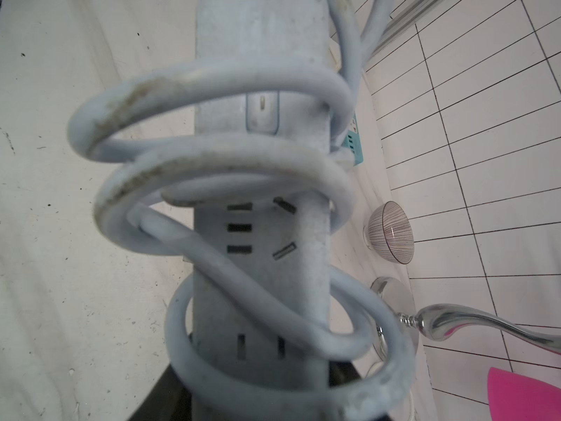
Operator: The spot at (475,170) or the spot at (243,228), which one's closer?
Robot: the spot at (243,228)
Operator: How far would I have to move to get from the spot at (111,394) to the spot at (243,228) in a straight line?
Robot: 227 mm
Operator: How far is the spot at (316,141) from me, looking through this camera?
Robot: 75 mm
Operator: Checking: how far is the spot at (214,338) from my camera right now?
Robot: 73 mm
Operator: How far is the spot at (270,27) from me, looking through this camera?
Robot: 75 mm
